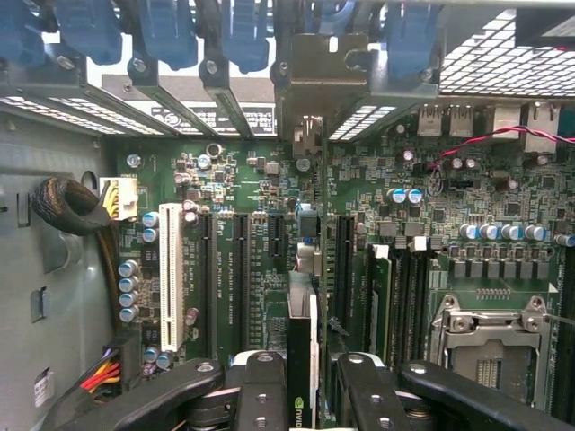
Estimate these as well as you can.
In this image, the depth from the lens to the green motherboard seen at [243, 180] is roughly 211 millimeters.
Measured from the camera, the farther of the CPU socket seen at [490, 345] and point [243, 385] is the CPU socket seen at [490, 345].
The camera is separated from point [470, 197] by 213 millimeters.
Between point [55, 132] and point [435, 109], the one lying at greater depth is point [435, 109].
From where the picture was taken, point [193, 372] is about 97 millimeters away.
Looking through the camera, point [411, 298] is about 216 millimeters away.
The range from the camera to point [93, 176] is 197 millimeters.
